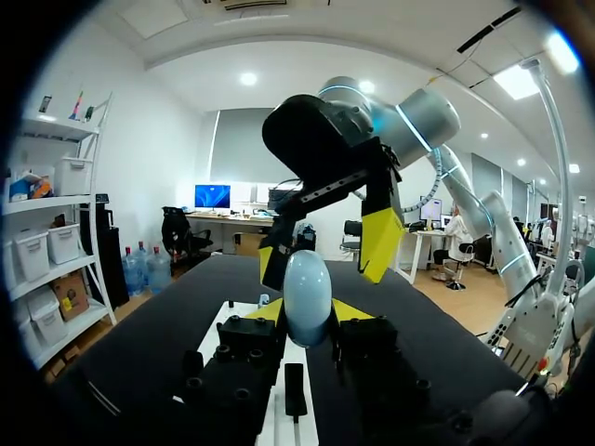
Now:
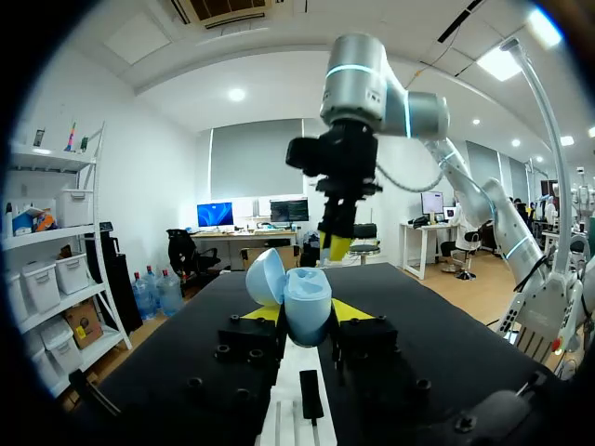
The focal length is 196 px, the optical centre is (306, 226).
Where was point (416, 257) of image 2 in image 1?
[409, 261]
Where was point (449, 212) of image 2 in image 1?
[446, 220]
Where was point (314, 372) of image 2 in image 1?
[300, 365]
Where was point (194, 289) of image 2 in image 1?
[183, 268]
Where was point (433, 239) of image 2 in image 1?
[427, 245]
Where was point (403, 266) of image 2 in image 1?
[394, 268]
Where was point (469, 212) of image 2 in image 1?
[467, 224]
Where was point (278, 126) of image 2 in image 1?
hidden
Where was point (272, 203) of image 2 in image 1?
[271, 191]
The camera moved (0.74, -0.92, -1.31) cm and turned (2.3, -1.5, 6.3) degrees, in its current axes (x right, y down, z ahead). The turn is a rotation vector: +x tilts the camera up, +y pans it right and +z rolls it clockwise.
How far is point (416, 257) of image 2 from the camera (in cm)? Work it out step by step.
Match in image 1: (409, 261)
Lens distortion: too large to triangulate
Depth by eye ≈ 257.0 cm
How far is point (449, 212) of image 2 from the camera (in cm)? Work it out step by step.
Match in image 1: (446, 220)
Lens distortion: too large to triangulate
Depth by eye ≈ 243.2 cm
